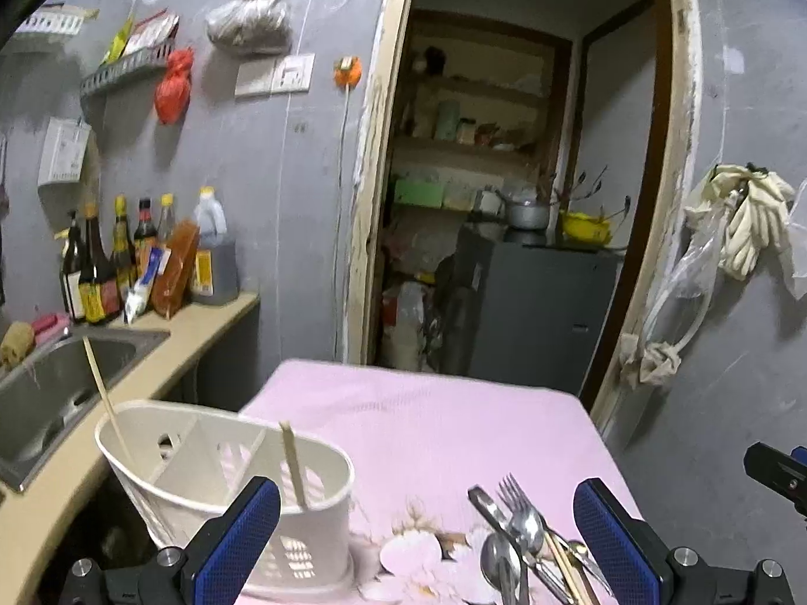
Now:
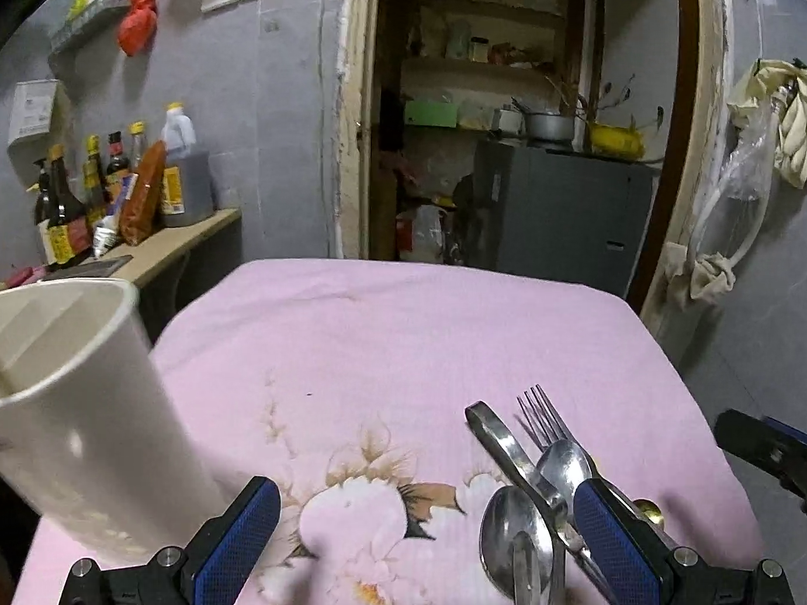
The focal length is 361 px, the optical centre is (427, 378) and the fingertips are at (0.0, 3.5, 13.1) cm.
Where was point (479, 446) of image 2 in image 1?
[476, 511]
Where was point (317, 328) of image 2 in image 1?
[359, 432]
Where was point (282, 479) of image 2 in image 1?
[364, 533]
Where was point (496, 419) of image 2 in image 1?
[486, 495]
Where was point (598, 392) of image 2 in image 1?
[551, 475]
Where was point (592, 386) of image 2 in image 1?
[548, 471]
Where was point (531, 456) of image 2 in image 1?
[506, 516]
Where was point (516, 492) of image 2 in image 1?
[499, 536]
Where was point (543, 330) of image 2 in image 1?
[515, 432]
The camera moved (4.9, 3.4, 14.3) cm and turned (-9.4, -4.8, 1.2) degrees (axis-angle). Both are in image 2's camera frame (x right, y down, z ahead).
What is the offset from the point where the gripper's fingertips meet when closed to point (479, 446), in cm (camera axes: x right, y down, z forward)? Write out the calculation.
In image 1: (476, 511)
Lens distortion: too large to triangulate
Depth by eye ≈ 20.3 cm
Right of the camera = (x - centre x) * depth / focal length = (479 - 427) * 20.3 / 361 = 2.9 cm
Down from the camera = (y - centre y) * depth / focal length = (446 - 378) * 20.3 / 361 = 3.8 cm
From the fingertips = (right, down, depth) - fingertips = (2.9, 3.8, 20.3) - (0.0, 3.5, 13.1) = (2.9, 0.3, 7.2) cm
Is that point where the fingertips would close? no
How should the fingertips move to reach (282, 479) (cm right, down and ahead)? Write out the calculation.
In image 1: (364, 533)
Lens distortion: small
Corrected for the turn = (364, 533) rotated by (9.4, 4.8, -1.2) degrees = (400, 467)
Shift in x = 400 - 282 = 118 px
Pixels from centre = 400 - 427 = -27 px
Depth = (focal length * move right - pixels from centre * move ahead) / shift = (361 * 4.9 - (-27) * 14.3) / 118 = (1768.9 - (-386.1)) / 118 = 2155 / 118 = 18.3 cm
Right of the camera ≈ -8.0 cm
Down from the camera ≈ 5.6 cm
From the fingertips = (right, down, depth) - fingertips = (-8.0, 5.6, 18.3) - (0.0, 3.5, 13.1) = (-8.0, 2.1, 5.2) cm
Is that point where the fingertips would close? no
